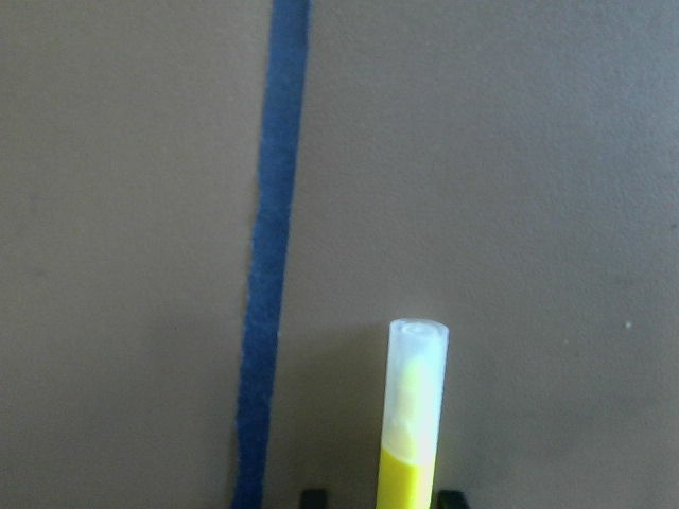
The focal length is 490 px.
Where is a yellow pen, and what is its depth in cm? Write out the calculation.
Location: (418, 341)
Endpoints: (384, 412), (440, 417)
Apparent size = sqrt((440 - 384)^2 + (417 - 412)^2) = 56 px
Physical size: about 1.6 cm
Distance from the camera = focal length * physical size / apparent size = 490 * 1.6 / 56 = 14.0 cm
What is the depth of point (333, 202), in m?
0.133
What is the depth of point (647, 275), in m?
0.138
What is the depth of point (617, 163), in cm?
13.2
